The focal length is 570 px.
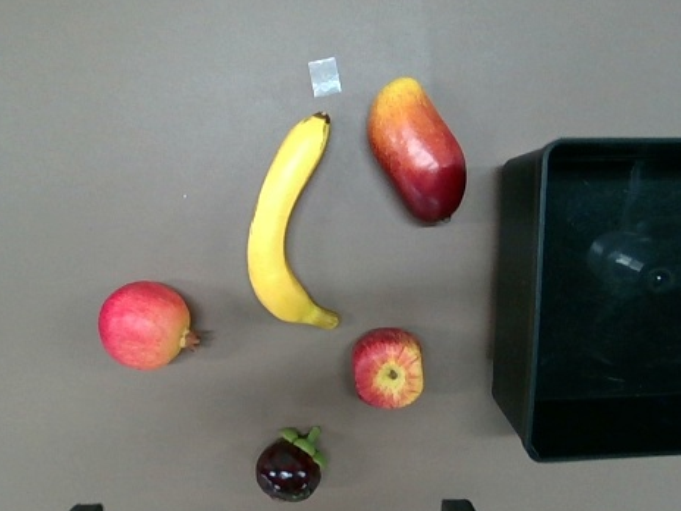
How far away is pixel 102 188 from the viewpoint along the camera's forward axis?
20.12 inches

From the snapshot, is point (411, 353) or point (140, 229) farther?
point (140, 229)

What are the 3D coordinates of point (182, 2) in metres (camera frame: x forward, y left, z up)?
(0.493, 0.135, 0.215)

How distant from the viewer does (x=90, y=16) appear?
0.49m

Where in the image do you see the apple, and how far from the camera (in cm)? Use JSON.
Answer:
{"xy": [388, 367], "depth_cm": 48.1}

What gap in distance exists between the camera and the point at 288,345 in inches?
21.17

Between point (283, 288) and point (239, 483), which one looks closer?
point (283, 288)

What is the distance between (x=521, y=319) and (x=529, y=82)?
0.686 ft

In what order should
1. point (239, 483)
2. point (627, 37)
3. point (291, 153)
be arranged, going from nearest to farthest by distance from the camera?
point (291, 153) < point (627, 37) < point (239, 483)

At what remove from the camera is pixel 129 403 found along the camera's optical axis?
21.27 inches

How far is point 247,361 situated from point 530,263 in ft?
0.89

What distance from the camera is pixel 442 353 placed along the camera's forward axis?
0.54 m

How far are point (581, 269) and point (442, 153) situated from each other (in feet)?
0.60

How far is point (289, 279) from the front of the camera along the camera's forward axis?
0.50 m

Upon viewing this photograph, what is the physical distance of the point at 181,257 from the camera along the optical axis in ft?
1.72

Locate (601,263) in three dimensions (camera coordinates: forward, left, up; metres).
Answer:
(0.535, -0.240, -0.008)

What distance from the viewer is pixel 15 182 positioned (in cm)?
50.7

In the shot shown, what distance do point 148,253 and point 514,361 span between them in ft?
1.11
